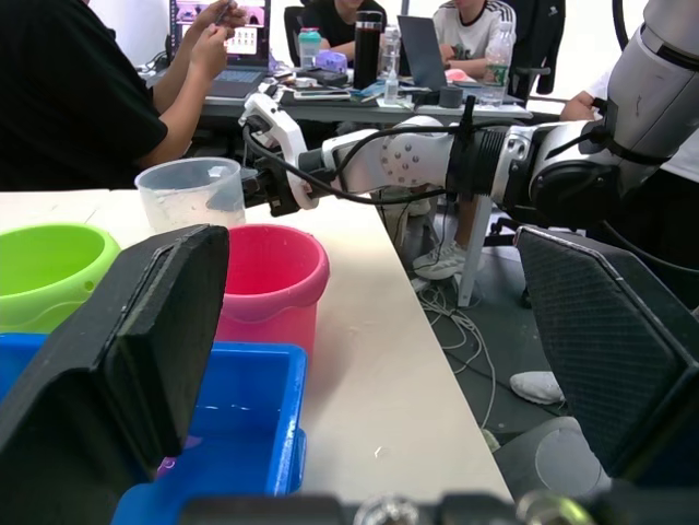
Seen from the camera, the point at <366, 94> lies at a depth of 119.4 centimetres.
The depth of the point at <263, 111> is 43.3 centimetres.
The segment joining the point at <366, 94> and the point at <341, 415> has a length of 104.4 centimetres.
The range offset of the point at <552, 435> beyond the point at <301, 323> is 7.5 centimetres.
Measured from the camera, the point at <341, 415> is 32.1 centimetres away.
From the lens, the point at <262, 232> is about 35.8 centimetres away.
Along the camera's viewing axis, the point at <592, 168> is 31.1 centimetres out.
